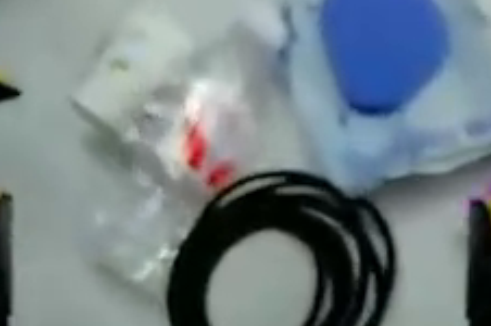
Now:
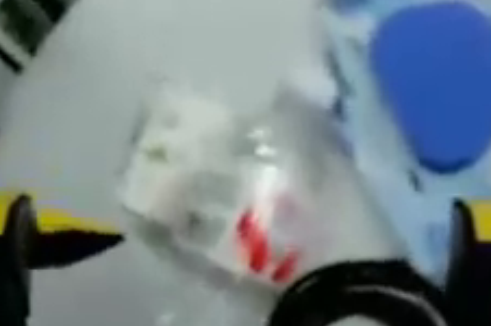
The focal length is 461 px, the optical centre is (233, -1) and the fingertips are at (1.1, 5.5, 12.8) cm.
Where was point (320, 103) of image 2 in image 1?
[270, 44]
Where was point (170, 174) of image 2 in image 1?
[129, 82]
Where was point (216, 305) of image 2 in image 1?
[150, 206]
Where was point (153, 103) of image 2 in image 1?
[120, 24]
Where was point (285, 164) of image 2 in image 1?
[232, 86]
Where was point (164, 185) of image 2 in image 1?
[122, 90]
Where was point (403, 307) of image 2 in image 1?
[317, 221]
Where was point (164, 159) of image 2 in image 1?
[125, 69]
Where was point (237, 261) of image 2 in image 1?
[178, 156]
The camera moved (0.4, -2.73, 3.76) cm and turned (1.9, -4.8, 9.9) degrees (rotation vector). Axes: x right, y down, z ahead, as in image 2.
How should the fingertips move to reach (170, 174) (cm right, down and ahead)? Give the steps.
In image 1: (129, 82)
Lens distortion: too large to triangulate
Depth by eye ~ 24.2 cm
Right of the camera ~ -3.5 cm
Down from the camera ~ 9.8 cm
From the fingertips = (right, down, depth) - fingertips = (-3.5, 9.8, 24.2) - (1.1, 5.5, 12.8) = (-4.6, 4.3, 11.4) cm
Is that point where the fingertips would close? no
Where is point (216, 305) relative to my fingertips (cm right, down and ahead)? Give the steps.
In image 1: (150, 206)
Lens distortion: too large to triangulate
Depth by eye ~ 21.2 cm
Right of the camera ~ -0.9 cm
Down from the camera ~ 16.7 cm
From the fingertips = (right, down, depth) - fingertips = (-0.9, 16.7, 21.2) - (1.1, 5.5, 12.8) = (-2.0, 11.2, 8.4) cm
Is that point where the fingertips would close? no
